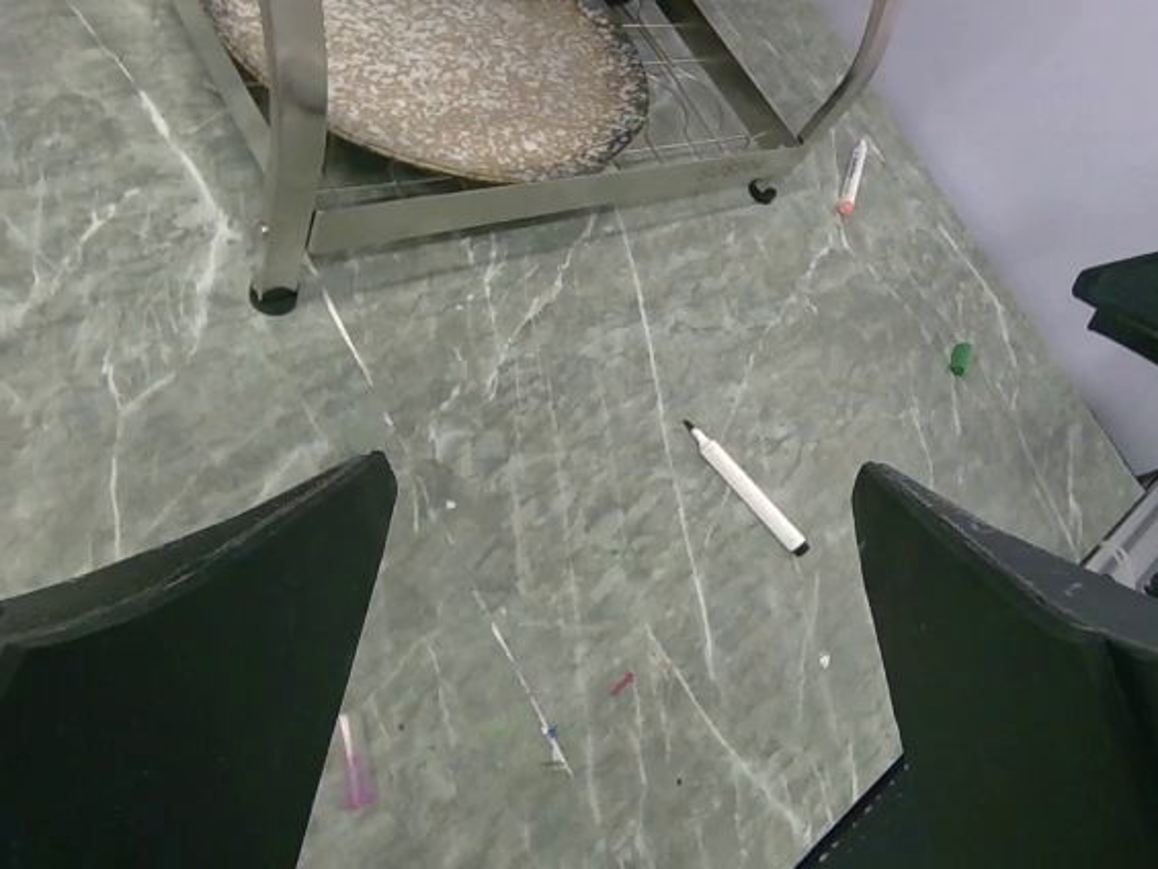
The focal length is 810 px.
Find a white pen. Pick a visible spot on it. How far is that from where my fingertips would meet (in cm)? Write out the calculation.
Where the fingertips would meet: at (621, 478), depth ≈ 14.9 cm
White pen: at (708, 447), depth ≈ 50.8 cm
Ahead = object depth − fingertip depth = 50.8 − 14.9 = 35.9 cm
Right of the fingertips ≈ 4.1 cm
Down from the fingertips ≈ 2.4 cm
Distance = √(ahead² + right² + down²) = √(35.9² + 4.1² + 2.4²) = 36.2 cm
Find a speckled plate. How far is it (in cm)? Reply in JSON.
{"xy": [480, 64], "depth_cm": 50.2}
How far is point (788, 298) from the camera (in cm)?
61.1
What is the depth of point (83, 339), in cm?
37.0
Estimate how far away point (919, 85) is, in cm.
81.9
